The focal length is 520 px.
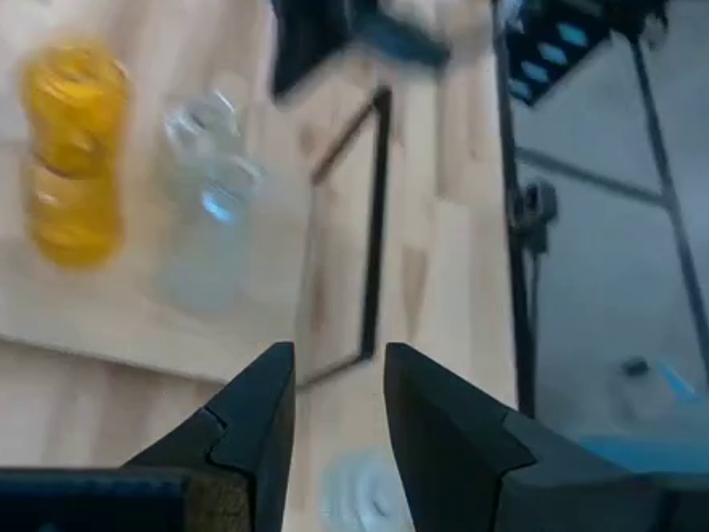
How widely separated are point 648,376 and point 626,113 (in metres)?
1.25

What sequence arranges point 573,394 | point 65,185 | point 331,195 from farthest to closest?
point 573,394 → point 331,195 → point 65,185

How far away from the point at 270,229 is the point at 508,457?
400 mm

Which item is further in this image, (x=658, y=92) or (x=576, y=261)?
(x=658, y=92)

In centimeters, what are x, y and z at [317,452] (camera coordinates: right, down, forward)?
(-3.2, 15.8, 43.6)

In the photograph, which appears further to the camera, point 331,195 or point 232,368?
point 331,195

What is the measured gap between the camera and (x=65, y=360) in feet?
1.25

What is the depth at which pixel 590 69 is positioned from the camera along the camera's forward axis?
2528 millimetres

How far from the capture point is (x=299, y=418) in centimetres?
44.1

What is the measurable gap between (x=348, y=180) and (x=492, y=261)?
18.7cm

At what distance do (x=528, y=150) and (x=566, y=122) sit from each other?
0.31 m

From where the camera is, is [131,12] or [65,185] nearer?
[65,185]

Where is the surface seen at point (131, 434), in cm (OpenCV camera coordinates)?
(-17.1, 13.0, 38.0)

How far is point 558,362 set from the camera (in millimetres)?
1749

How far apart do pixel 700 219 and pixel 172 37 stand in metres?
2.50

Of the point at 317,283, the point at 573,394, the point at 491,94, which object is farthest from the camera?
the point at 573,394

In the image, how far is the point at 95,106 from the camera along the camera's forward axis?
0.33 m

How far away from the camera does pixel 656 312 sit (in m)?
2.05

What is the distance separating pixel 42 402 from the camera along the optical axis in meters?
0.36

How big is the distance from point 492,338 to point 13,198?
46.1 cm

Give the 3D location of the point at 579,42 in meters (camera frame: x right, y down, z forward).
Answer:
(0.368, -0.369, 0.905)

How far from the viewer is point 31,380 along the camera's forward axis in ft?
1.20

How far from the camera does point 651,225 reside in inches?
88.44
